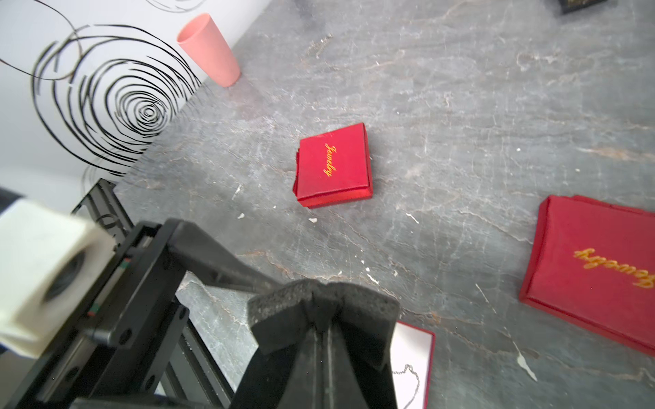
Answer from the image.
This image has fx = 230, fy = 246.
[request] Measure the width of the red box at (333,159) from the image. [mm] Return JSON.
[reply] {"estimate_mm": 89}
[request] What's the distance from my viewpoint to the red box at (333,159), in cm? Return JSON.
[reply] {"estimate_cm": 26.9}
